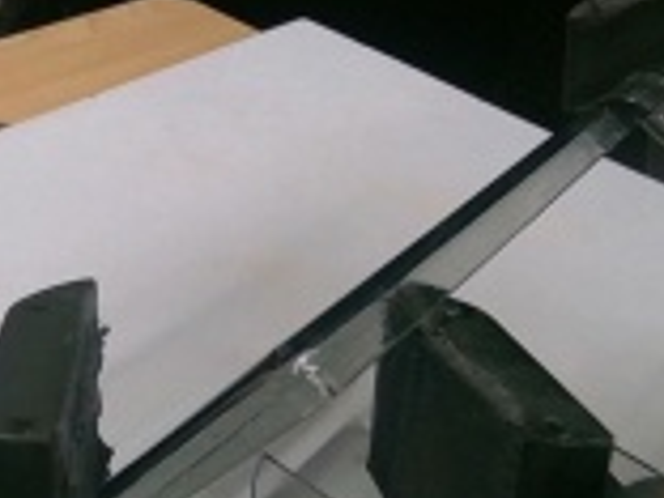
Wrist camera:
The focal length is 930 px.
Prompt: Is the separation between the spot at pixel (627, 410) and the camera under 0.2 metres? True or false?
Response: False

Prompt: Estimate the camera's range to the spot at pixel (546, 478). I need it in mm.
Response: 66 millimetres

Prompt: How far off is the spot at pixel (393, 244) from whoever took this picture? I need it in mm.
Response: 412 millimetres

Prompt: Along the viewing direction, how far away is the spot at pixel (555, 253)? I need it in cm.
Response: 44.3 centimetres

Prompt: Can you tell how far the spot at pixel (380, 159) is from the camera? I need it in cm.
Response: 47.3 centimetres

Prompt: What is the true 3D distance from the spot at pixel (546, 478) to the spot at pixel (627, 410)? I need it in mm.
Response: 314 millimetres

